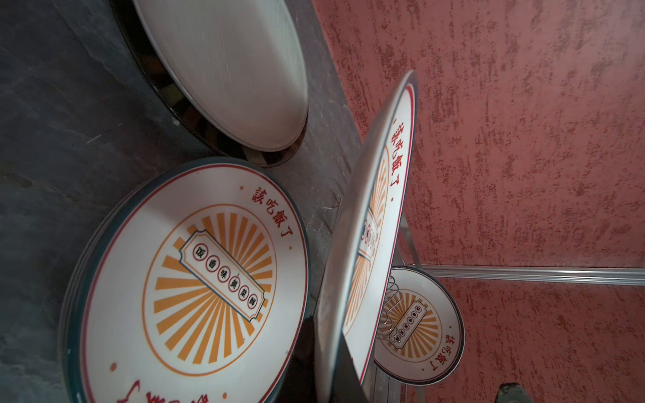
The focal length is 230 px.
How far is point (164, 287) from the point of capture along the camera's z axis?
14.9cm

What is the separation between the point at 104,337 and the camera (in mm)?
116

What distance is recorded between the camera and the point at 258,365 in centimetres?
20.8

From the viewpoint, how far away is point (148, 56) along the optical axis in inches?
5.82

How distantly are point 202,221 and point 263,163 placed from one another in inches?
3.55

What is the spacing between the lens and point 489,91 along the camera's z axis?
463 mm

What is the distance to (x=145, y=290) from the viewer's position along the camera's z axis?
138 mm

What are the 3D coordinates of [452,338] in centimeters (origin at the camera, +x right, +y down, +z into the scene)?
(21.9, 21.4, 37.4)

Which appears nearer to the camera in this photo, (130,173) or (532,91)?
(130,173)

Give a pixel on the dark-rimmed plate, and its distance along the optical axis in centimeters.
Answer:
(176, 102), 16.4 centimeters

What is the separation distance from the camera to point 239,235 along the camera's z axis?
207mm

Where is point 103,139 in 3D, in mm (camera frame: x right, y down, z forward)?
(-141, -37, 147)

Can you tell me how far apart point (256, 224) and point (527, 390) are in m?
0.883

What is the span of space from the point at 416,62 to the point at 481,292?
78.2 cm

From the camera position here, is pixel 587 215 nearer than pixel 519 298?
Yes

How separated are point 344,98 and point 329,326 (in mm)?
527

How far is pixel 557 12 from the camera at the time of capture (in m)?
0.364

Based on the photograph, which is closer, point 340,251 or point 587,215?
point 340,251
